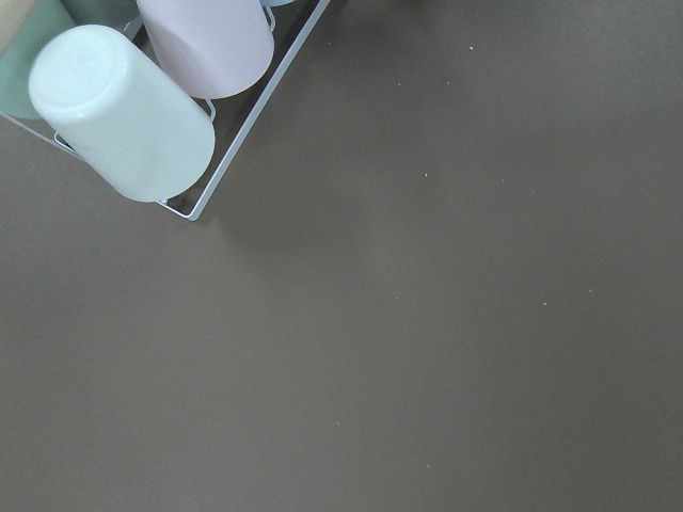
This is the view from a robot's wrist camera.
Prompt: Estimate, in the real 3D scene, the distance from pixel (617, 408) to pixel (218, 280).
Response: 0.318m

Prompt: How far is pixel (573, 121) from where the picture was taken?
Response: 0.390m

Prompt: What's the distance to pixel (565, 37) from the camera position?
Response: 0.396m

Prompt: How far does pixel (655, 243) lie from the point of view of this shot?
Response: 0.378m

Prompt: Camera-to-pixel (460, 129) range?
Response: 0.393m

Prompt: how far away is pixel (218, 280) from the camera in this shot
Response: 0.390m

